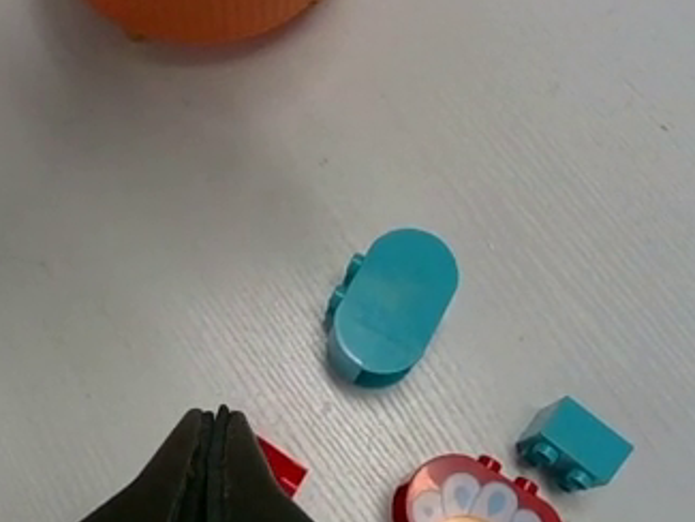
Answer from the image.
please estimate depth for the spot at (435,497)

31.2 cm or so.

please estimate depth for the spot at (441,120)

40.2 cm or so.

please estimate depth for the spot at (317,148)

39.2 cm or so.

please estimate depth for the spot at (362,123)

39.8 cm or so.

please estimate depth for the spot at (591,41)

42.5 cm or so.

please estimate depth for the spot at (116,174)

37.8 cm or so.

